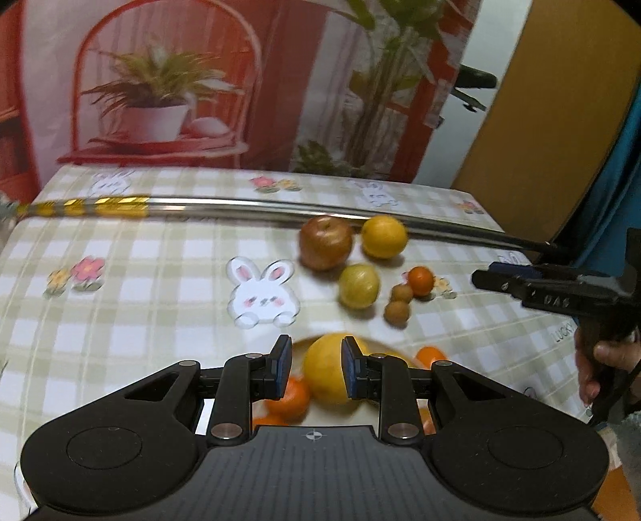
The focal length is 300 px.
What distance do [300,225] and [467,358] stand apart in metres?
0.276

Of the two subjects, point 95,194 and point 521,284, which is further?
point 95,194

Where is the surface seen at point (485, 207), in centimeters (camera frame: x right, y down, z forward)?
(42.2, -13.9, 68.0)

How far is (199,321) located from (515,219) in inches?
28.75

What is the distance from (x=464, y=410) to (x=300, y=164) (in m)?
0.731

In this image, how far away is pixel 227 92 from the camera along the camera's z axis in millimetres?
540

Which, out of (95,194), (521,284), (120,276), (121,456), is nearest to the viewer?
(121,456)

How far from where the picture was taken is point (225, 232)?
0.364 metres

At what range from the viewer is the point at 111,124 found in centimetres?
47.9

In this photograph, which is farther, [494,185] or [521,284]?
[494,185]

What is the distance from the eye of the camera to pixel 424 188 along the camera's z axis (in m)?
0.629

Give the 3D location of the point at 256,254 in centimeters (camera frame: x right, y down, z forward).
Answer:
(-7.5, -0.7, 35.1)

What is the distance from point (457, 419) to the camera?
6.1 centimetres

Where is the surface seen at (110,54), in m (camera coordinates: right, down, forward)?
(-0.405, -0.408, 0.371)

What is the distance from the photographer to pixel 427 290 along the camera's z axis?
0.355 meters

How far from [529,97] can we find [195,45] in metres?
0.725

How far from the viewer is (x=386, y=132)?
72.2 cm

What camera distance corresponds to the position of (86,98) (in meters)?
0.409

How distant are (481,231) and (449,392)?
1.642 feet

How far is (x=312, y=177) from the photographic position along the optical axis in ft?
1.738

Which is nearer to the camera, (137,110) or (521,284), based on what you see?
(521,284)

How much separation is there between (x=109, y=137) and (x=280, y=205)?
0.466 metres

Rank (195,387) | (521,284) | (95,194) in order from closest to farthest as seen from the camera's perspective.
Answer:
(195,387), (521,284), (95,194)
